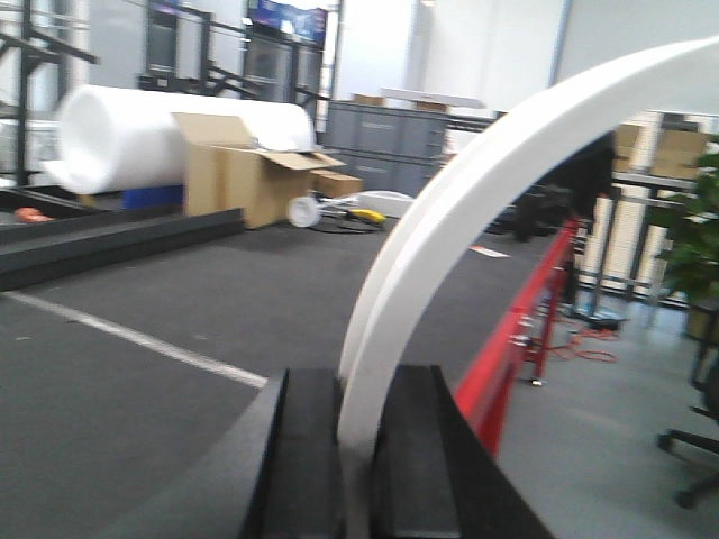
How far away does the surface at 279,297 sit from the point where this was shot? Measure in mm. The depth is 1272 millimeters.
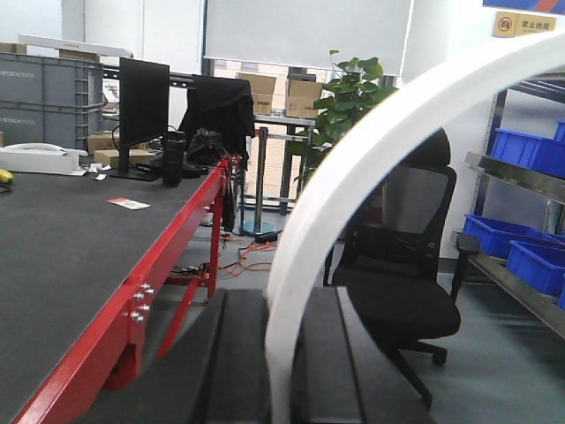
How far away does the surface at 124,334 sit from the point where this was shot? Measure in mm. The depth is 672 millimeters.
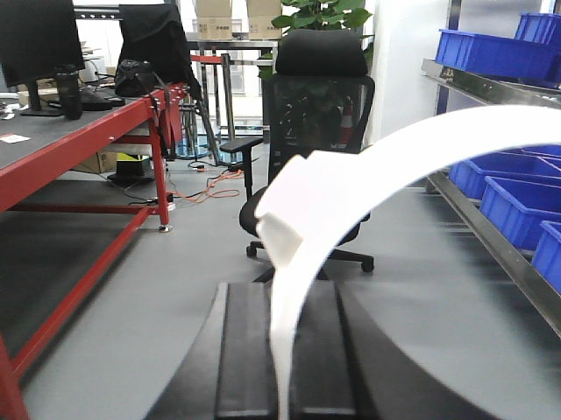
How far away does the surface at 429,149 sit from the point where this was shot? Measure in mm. The depth is 88 millimeters.
